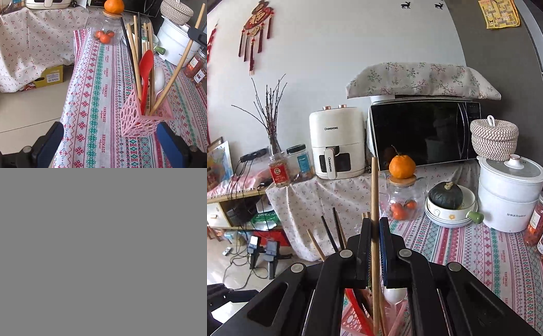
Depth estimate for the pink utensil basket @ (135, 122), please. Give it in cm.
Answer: 20.0
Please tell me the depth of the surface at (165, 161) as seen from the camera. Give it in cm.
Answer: 22.5
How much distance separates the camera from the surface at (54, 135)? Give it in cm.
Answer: 8.8
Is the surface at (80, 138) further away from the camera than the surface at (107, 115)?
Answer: No
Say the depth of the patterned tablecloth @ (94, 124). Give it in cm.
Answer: 26.1
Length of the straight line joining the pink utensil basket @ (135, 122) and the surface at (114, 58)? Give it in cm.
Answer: 28.4
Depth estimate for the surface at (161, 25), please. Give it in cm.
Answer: 71.3
